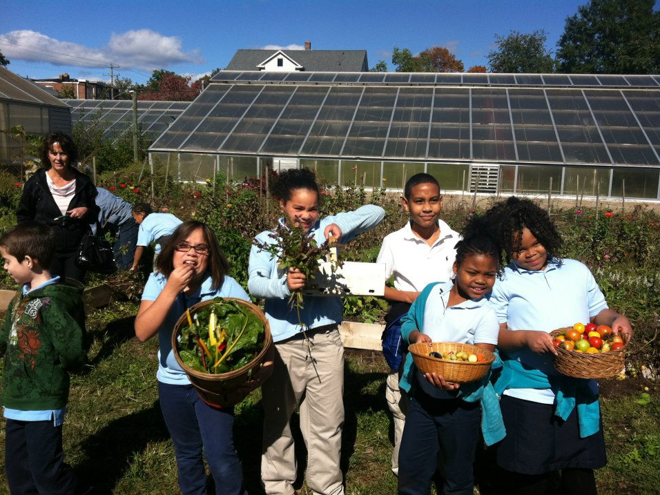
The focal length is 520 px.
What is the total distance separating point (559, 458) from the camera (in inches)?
97.8

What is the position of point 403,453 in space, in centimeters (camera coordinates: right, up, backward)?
(35, -99, -250)

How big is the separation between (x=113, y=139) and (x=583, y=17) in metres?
38.3

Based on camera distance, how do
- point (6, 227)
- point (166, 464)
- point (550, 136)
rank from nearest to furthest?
point (166, 464) < point (6, 227) < point (550, 136)

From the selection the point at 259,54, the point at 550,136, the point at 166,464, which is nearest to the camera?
the point at 166,464

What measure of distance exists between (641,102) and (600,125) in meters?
2.18

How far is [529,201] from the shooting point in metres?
2.68

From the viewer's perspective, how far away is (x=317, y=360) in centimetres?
272

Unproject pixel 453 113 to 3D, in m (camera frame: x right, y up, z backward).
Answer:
(3.79, 4.10, -16.02)

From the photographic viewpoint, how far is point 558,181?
13.5 m

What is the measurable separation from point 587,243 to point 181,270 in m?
6.14

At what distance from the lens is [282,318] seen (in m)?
2.67

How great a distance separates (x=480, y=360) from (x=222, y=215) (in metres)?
4.79

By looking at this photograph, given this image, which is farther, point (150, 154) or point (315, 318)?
point (150, 154)

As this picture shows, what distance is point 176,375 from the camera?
247 centimetres

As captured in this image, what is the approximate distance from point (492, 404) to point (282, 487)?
1214 millimetres

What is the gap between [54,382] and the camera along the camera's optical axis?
8.34 feet

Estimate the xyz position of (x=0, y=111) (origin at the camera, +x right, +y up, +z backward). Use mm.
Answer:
(-8834, 3644, -14031)

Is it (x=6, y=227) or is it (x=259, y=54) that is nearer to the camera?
(x=6, y=227)

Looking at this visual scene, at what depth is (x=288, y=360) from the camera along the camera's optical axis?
2.68 meters

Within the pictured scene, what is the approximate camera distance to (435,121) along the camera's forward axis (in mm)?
15609

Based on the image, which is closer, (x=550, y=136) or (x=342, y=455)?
(x=342, y=455)

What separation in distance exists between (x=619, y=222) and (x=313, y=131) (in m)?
9.97
